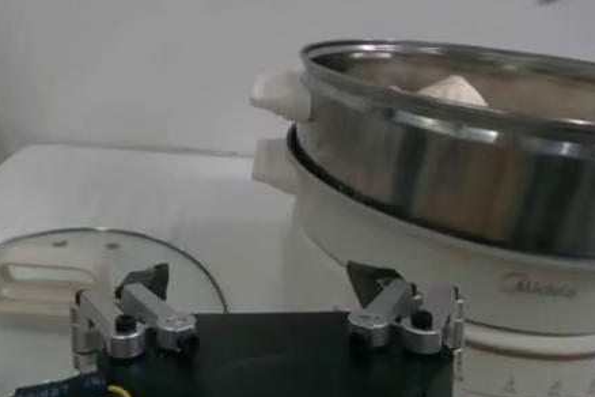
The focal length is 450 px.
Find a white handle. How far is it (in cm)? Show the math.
Pixel: (279, 94)
Edge pixels: (251, 95), (309, 95)
Size in the image = 309 - 251 = 58 px
True size ~ 4.2 cm
Depth = focal length * true size / size in the image = 450 * 4.2 / 58 = 32.6 cm
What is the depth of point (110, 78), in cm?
68.5
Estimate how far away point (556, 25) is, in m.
0.620
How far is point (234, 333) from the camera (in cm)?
15.9
